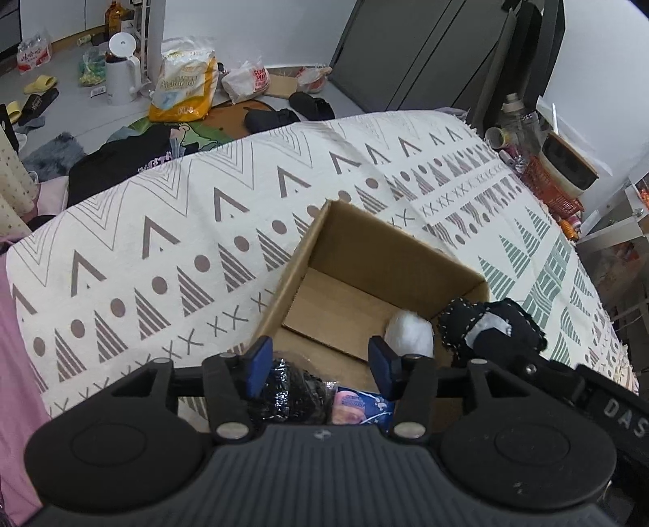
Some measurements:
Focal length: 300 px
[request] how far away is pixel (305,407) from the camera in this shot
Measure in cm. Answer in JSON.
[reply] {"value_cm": 19.4}
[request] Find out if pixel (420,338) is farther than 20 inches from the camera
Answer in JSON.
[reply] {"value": false}
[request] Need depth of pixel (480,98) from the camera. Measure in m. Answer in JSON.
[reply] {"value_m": 0.581}
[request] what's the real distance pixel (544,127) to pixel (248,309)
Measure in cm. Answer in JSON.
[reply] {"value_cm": 79.5}
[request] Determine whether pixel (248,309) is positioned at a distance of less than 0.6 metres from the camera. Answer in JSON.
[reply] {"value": true}
